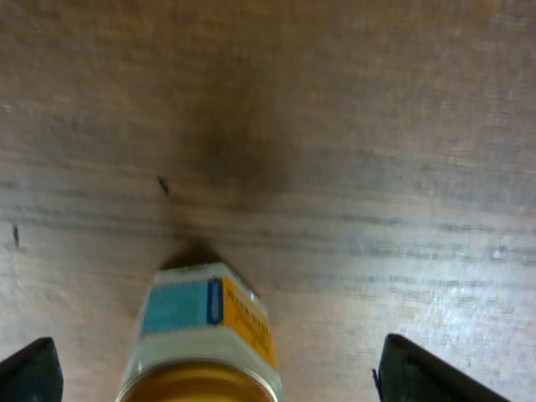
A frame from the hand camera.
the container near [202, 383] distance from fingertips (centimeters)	1.1
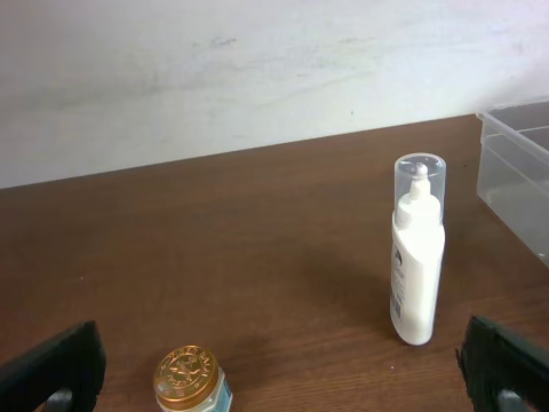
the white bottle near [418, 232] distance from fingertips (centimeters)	15.4
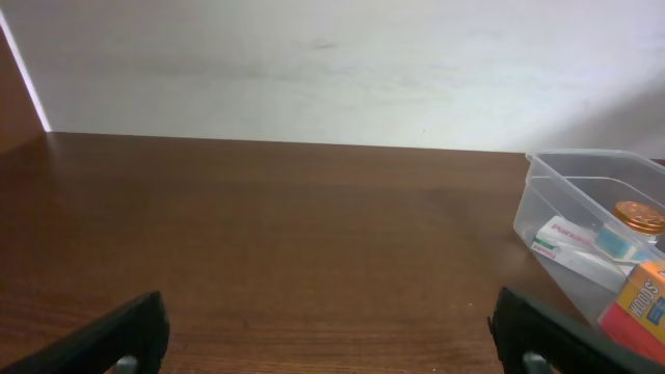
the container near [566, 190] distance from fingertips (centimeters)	32.7
